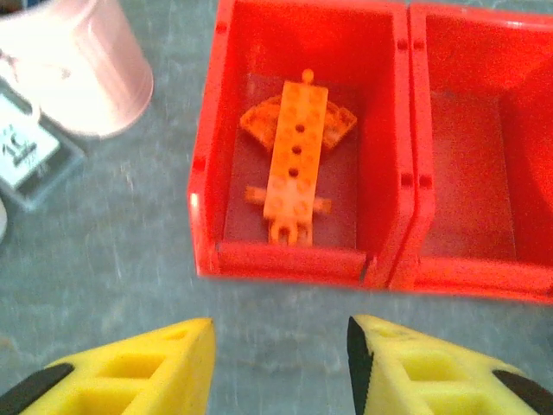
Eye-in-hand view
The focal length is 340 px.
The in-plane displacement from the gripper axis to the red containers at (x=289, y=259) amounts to 0.008 m right and 0.046 m down.
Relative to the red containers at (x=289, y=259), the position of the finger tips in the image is lower.
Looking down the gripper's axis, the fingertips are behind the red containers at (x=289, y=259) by 0.103 m.
